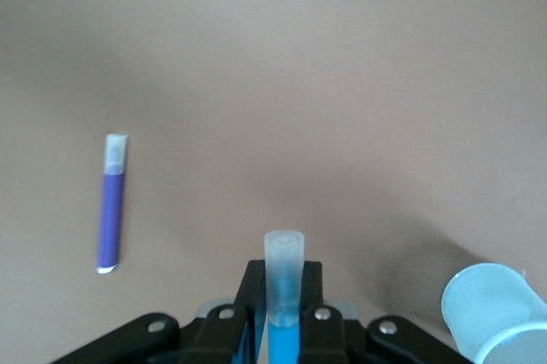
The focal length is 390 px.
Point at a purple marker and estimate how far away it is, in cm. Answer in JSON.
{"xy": [115, 142], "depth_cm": 35.0}
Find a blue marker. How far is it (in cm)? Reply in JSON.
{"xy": [284, 244], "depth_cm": 14.9}
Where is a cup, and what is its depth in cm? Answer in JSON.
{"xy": [503, 325], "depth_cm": 26.9}
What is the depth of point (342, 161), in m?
0.345
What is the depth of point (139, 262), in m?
0.373
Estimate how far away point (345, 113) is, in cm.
33.9
